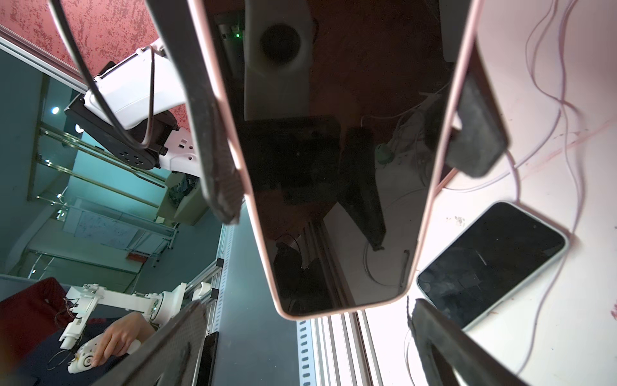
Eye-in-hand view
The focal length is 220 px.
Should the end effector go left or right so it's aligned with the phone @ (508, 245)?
right
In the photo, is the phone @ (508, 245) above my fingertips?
yes
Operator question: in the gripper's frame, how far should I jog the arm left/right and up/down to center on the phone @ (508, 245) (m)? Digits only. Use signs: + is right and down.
[0.234, 0.077]
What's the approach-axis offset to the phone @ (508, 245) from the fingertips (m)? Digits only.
0.134
